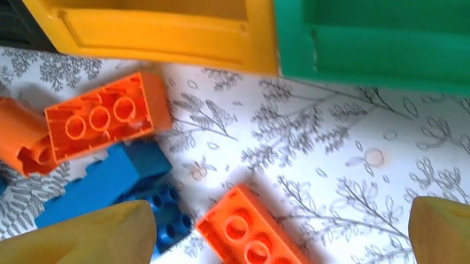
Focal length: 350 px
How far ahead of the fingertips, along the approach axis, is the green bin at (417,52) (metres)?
0.06
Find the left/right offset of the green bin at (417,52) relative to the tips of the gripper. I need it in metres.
right: 0.05
